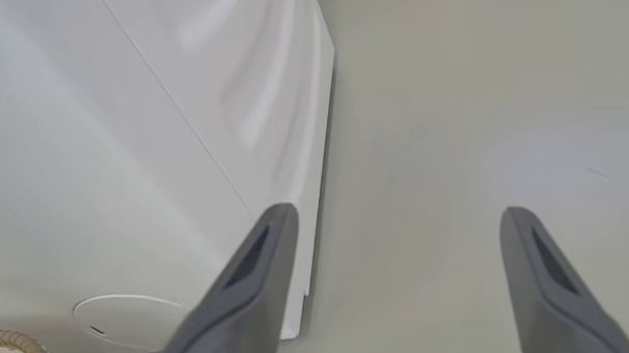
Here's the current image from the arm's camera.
<question>Depth reading at the point at (191, 95)?</question>
<answer>Maybe 30.8 cm.</answer>
<question>Depth reading at the point at (36, 96)?</question>
<answer>Maybe 23.5 cm.</answer>
<question>Depth reading at the point at (487, 15)?</question>
<answer>Maybe 61.1 cm.</answer>
<question>Depth reading at the point at (605, 160)?</question>
<answer>Maybe 42.0 cm.</answer>
<question>Depth reading at the point at (621, 53)?</question>
<answer>Maybe 49.1 cm.</answer>
<question>Depth reading at the point at (620, 199)?</question>
<answer>Maybe 39.3 cm.</answer>
<question>what is distance of the point at (312, 209) to the camera</question>
<answer>47.9 cm from the camera.</answer>
<question>Distance, the point at (312, 209) to the point at (620, 199)?</question>
<answer>Around 26.6 cm, point to point.</answer>
